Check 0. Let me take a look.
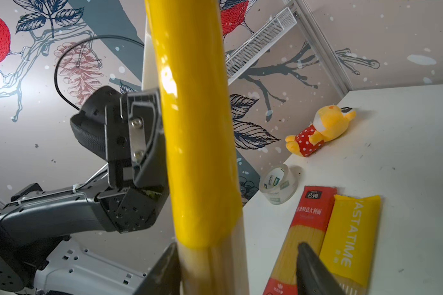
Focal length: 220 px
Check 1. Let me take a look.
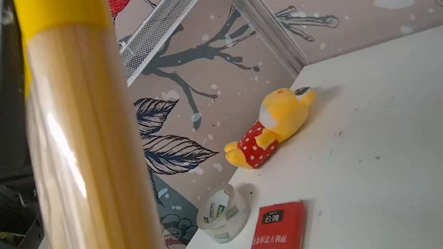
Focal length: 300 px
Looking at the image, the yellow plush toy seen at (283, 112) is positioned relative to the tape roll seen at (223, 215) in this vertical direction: up.
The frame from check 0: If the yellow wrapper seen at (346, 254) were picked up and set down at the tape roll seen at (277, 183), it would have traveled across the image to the left.
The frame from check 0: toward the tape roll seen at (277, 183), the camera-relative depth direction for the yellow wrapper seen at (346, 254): farther
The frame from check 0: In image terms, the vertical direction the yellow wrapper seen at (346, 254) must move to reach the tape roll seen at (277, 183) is up.
